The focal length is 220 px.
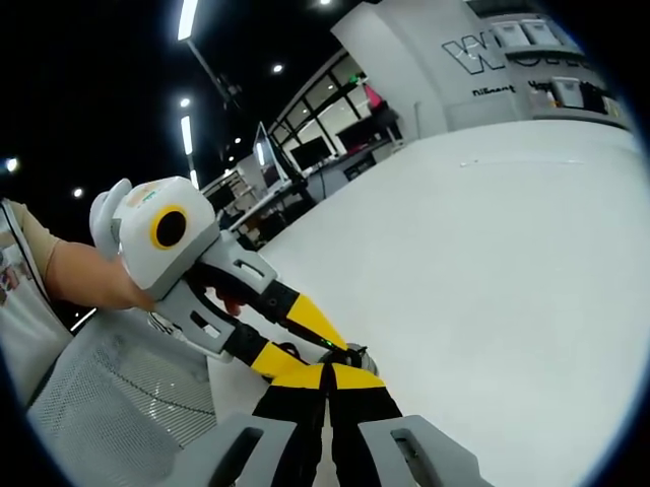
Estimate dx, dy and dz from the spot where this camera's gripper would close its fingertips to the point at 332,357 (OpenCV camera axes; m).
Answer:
(0.000, 0.008, 0.013)

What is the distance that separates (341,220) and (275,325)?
0.864 ft

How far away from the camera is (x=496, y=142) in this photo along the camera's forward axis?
0.388 m

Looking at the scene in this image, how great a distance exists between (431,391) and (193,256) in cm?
17.5

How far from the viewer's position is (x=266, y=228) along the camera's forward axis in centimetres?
339.4

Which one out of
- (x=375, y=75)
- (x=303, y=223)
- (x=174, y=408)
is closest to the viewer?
(x=174, y=408)

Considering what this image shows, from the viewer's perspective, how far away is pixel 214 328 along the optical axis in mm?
122

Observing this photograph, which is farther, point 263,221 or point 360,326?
point 263,221

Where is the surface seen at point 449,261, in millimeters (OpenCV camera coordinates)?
(117, 4, 184)

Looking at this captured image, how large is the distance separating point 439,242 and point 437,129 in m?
1.912

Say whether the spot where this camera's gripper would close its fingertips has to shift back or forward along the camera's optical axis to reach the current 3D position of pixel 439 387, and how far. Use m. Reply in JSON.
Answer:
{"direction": "back", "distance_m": 0.025}

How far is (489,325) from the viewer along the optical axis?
0.365ft

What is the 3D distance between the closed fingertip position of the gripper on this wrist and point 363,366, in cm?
2.0

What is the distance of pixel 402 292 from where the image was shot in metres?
0.186

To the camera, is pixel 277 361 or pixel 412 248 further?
pixel 412 248

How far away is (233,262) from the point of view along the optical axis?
0.480 feet

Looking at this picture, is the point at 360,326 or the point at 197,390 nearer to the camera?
the point at 360,326

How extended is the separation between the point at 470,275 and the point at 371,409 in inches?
5.81

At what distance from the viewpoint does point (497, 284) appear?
131 millimetres

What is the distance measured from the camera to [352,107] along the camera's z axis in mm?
2870

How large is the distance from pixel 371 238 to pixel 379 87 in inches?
92.08

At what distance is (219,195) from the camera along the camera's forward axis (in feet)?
10.062

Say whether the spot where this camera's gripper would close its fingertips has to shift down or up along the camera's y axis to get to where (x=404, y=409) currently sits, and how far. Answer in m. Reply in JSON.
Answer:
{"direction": "down", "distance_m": 0.030}

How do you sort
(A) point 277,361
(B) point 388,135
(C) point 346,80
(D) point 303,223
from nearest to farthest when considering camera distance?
1. (A) point 277,361
2. (D) point 303,223
3. (B) point 388,135
4. (C) point 346,80

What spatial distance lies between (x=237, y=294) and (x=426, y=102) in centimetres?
224.6

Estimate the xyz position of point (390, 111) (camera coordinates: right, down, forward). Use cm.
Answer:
(67.2, -156.3, 183.4)

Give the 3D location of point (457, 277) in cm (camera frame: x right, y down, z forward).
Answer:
(11.3, 1.7, 16.2)
